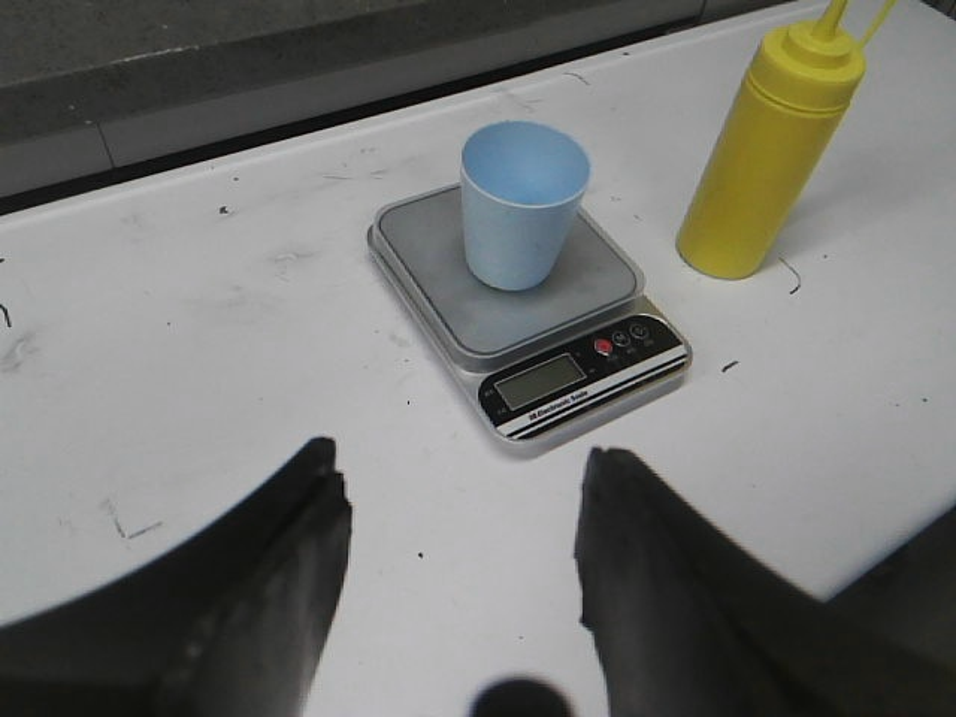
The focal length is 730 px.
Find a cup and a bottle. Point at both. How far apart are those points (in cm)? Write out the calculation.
Cup: at (526, 172), depth ≈ 45.4 cm
Bottle: at (804, 73), depth ≈ 41.5 cm
Gap in the image plane ≈ 16.0 cm
Depth gap = 45.4 - 41.5 = 3.9 cm
Straight-line distance = √(gap in the image plane² + depth gap²) = √(16.0² + 3.9²) = 16.5 cm
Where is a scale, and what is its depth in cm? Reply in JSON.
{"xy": [565, 354], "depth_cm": 45.2}
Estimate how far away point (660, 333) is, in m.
0.470
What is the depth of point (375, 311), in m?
0.492
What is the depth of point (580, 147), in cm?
42.1
